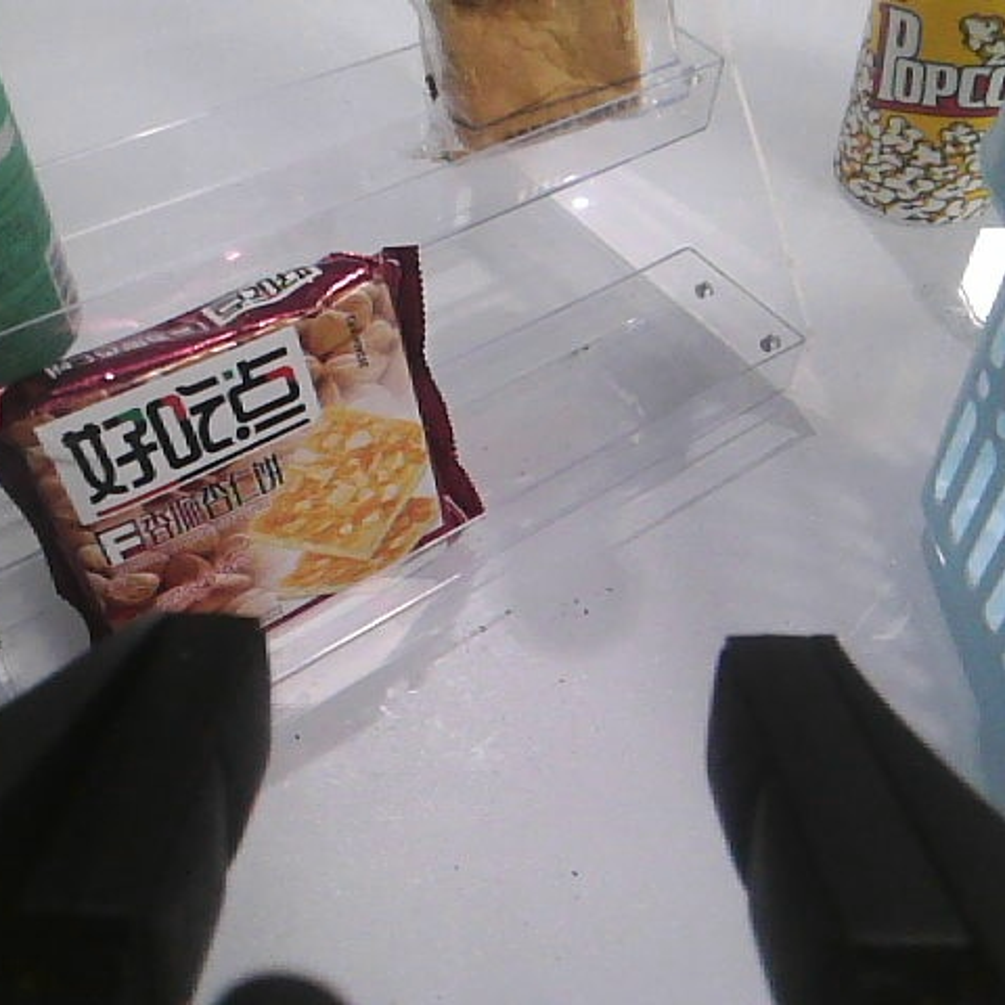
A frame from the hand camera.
What does the maroon cracker pack measure across?
A: 1.5 centimeters
B: 3.1 centimeters
C: 6.4 centimeters
D: 13.5 centimeters
D
How far do you reckon the popcorn cup at pixel x=939, y=61 is from the maroon cracker pack at pixel x=241, y=459?
A: 38.5 centimeters
B: 164.3 centimeters
C: 79.5 centimeters
A
which of the maroon cracker pack and the popcorn cup does the camera see from farther away
A: the popcorn cup
B: the maroon cracker pack
A
